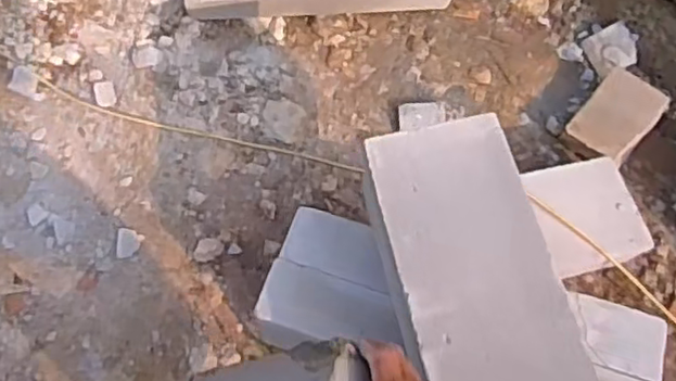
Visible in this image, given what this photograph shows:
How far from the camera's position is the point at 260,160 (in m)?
1.481

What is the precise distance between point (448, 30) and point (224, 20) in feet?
1.691

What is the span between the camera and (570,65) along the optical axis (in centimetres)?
160.0

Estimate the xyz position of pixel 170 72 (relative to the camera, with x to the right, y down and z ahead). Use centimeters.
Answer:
(-36.6, -25.9, 152.0)

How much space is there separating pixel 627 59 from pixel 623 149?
0.253m

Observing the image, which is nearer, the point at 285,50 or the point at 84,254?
the point at 84,254

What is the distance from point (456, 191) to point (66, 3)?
1087 millimetres

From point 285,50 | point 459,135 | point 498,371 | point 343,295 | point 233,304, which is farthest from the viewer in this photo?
point 285,50

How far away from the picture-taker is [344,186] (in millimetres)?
1479

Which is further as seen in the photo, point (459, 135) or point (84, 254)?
point (84, 254)

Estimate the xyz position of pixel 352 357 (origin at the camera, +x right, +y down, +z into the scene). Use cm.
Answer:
(1.1, 13.1, 57.5)

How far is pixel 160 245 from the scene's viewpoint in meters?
1.399

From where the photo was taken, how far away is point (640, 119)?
58.10 inches

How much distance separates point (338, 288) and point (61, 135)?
0.732 meters

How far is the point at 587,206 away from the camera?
4.779 feet

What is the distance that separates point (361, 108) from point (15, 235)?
2.475ft

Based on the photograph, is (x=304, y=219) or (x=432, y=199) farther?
(x=304, y=219)

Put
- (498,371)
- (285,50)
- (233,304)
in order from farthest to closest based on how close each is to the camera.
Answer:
(285,50)
(233,304)
(498,371)

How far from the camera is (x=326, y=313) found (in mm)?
1106

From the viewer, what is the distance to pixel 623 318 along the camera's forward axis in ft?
3.576

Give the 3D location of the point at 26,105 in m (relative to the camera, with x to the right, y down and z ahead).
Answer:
(-0.672, -0.183, 1.493)

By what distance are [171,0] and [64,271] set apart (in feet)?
2.095

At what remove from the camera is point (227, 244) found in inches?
55.83
